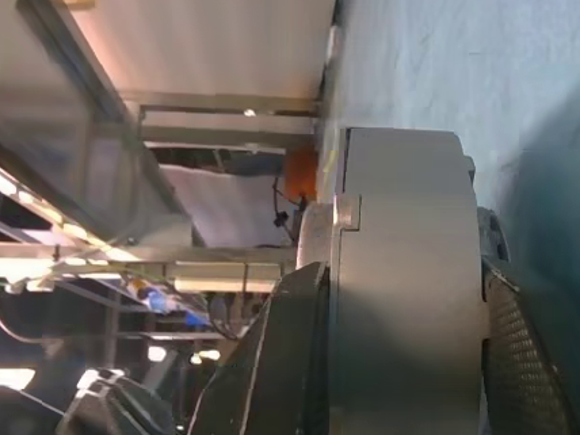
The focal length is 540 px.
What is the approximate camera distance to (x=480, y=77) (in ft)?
0.579

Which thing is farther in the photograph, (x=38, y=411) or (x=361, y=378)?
(x=38, y=411)

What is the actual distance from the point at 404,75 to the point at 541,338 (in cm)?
24.7

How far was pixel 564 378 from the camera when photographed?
0.196 ft

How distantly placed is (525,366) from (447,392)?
1.7 cm

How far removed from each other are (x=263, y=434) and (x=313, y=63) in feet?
2.942

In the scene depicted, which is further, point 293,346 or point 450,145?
point 450,145

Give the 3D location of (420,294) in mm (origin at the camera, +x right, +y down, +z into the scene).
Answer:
(21, 12, 84)

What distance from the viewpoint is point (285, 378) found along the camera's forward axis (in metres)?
0.067

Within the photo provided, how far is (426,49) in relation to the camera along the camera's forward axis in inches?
9.78

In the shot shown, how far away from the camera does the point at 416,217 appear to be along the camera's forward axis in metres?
0.092

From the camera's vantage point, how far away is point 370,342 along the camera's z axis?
8.3cm

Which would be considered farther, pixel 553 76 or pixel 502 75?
pixel 502 75

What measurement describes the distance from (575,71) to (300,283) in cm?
8.6

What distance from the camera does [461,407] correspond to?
8.2 cm

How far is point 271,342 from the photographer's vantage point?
0.072 meters

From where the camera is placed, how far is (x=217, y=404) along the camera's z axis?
0.221 ft

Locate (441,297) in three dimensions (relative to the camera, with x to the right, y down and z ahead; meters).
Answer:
(0.024, 0.013, 0.084)

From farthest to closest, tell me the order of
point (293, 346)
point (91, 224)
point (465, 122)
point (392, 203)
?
point (91, 224) → point (465, 122) → point (392, 203) → point (293, 346)

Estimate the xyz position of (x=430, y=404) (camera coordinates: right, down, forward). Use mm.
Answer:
(22, 30, 83)

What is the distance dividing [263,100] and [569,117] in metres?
0.905

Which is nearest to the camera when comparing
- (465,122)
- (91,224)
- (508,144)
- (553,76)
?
(553,76)

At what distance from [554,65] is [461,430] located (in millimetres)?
92
